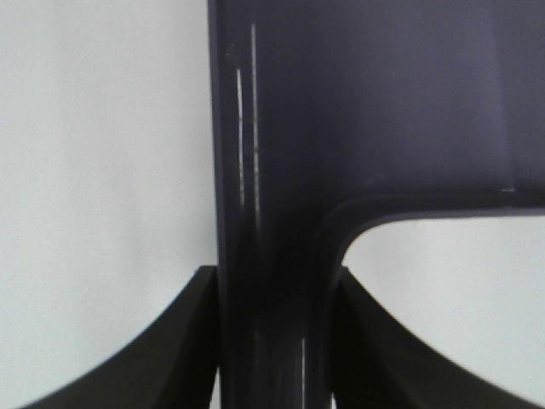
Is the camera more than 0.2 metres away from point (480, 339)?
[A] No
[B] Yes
B
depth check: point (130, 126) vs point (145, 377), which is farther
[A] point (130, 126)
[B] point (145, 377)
A
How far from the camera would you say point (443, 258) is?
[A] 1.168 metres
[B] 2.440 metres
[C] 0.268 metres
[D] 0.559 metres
C
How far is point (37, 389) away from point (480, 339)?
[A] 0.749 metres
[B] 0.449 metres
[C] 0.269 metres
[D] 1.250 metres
C
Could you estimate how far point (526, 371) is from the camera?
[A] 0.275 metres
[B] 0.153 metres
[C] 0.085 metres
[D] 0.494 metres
A
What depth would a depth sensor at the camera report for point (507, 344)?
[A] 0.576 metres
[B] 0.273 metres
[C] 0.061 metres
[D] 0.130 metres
B
